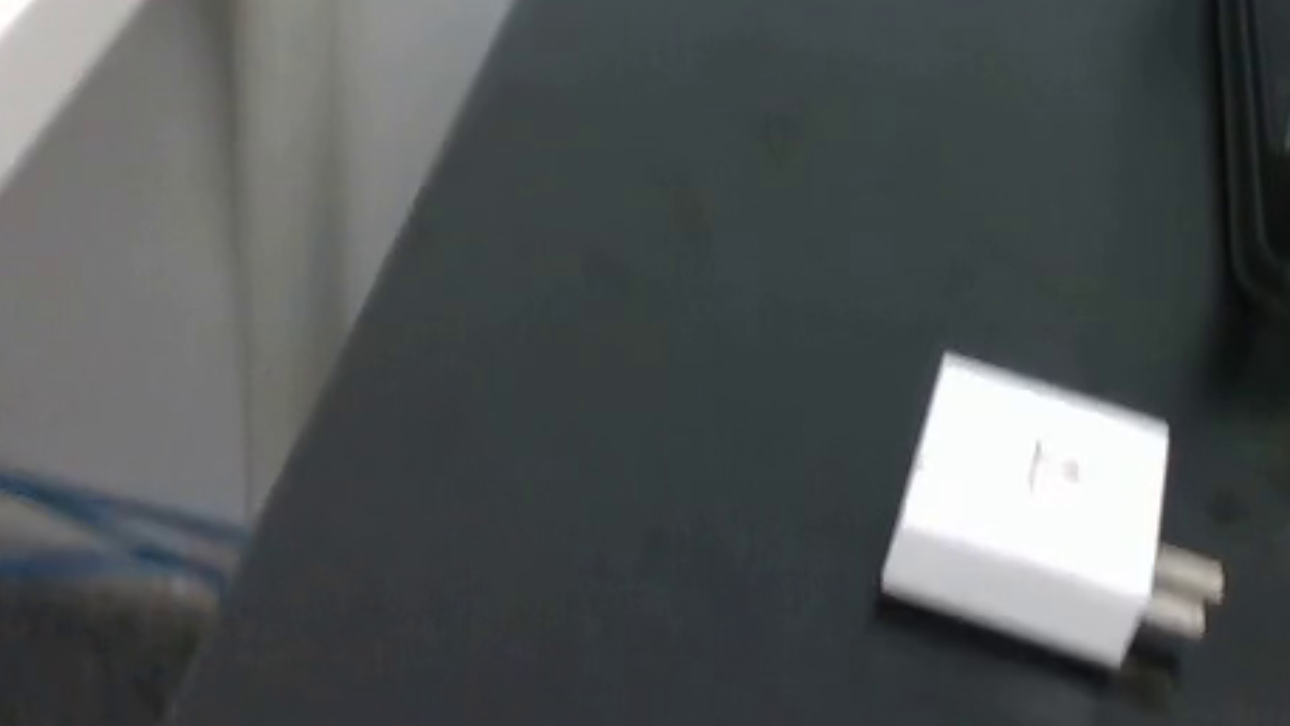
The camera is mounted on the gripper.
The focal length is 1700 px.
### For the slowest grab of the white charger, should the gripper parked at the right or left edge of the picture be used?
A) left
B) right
A

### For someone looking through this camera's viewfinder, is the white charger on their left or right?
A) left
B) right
B

